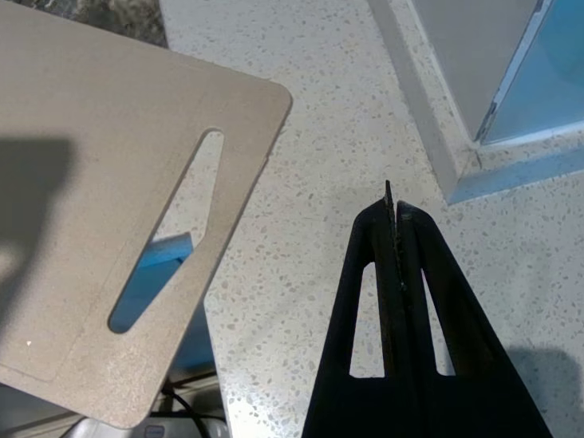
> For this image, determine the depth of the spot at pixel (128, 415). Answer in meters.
0.30 m
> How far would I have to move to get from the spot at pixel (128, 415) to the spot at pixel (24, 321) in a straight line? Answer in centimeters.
9 cm
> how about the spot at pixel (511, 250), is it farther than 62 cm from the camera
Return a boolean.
False
